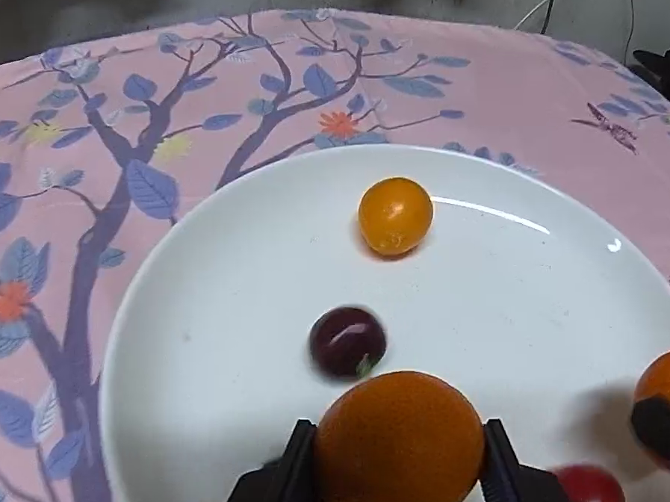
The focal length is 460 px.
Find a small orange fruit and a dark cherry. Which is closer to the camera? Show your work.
Small orange fruit: pixel (395, 216), depth ≈ 20.5 cm
Dark cherry: pixel (348, 343), depth ≈ 16.5 cm
Comparison: 16.5 < 20.5
Closer to the camera: dark cherry
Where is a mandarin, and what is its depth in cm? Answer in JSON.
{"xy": [399, 453], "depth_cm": 9.9}
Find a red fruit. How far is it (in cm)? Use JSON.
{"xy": [593, 491], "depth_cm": 13.9}
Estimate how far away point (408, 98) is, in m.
0.33
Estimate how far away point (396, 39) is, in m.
0.40
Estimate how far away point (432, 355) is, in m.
0.20
